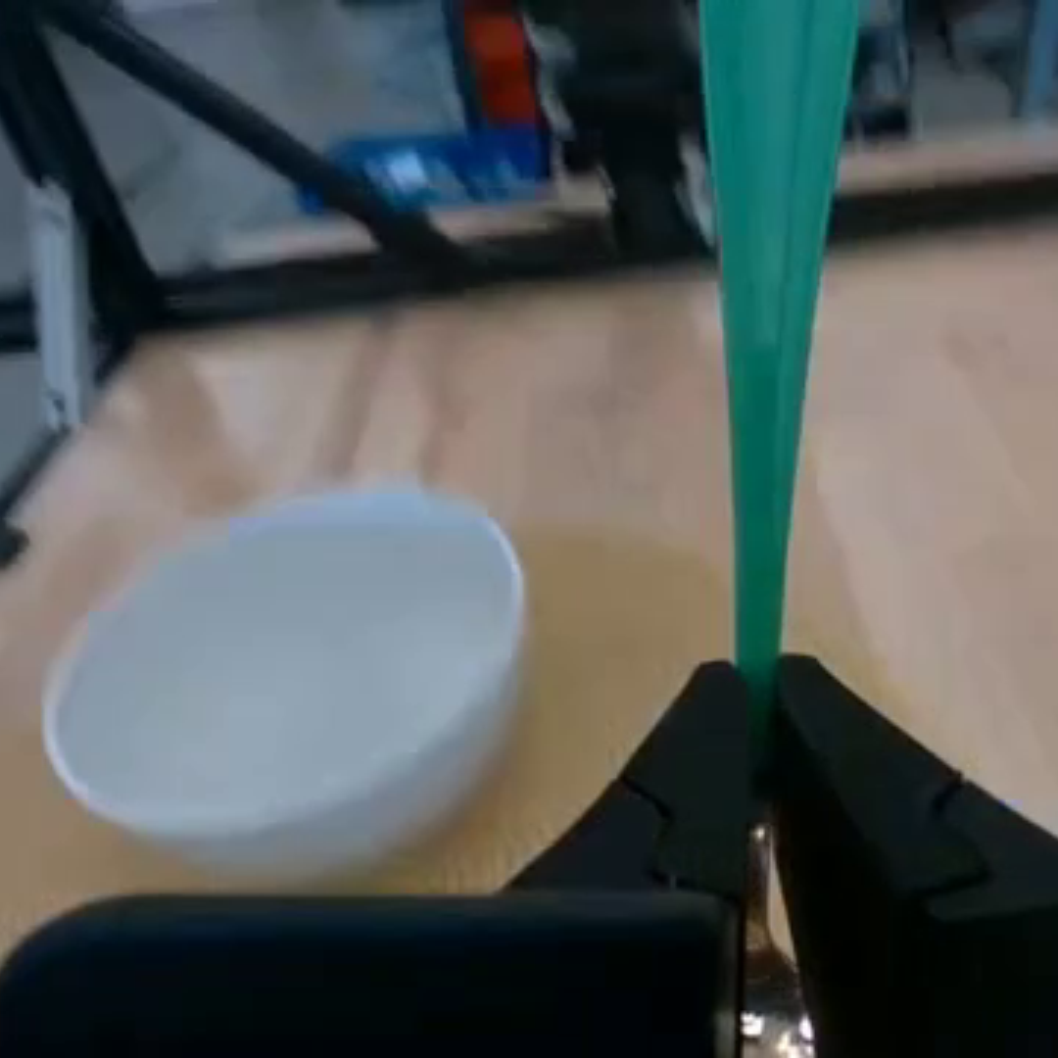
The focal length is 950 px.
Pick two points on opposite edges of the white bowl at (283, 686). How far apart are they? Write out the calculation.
Physical size ≈ 14.6 cm
Edges: (48, 683), (512, 683)
Size in pixels = 512 - 48 = 464 px
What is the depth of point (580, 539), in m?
0.434
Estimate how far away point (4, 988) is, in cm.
3.6
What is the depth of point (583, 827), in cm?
6.6
